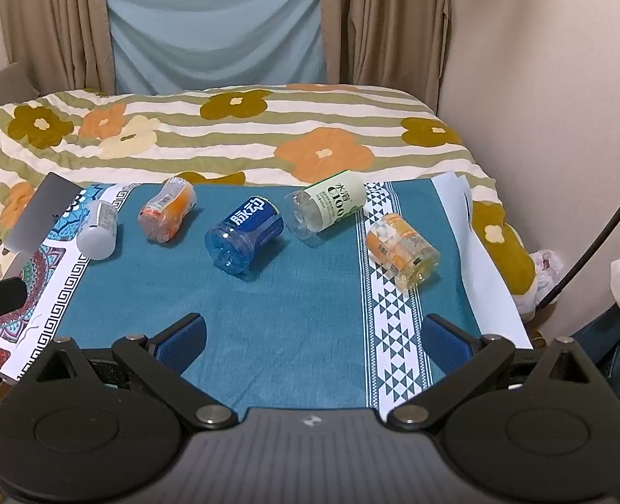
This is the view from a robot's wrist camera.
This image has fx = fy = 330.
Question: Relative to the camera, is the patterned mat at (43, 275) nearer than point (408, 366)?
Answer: no

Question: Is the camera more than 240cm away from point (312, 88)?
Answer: no

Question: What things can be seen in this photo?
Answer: Five plastic bottles lie on a blue patterned cloth, with a flowered bed cover, curtains and a black gripper also in view.

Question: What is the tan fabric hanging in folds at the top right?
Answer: A curtain

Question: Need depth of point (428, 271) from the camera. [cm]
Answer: 38.6

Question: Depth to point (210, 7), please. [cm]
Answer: 121.8

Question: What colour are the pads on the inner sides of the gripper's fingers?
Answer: Dark blue

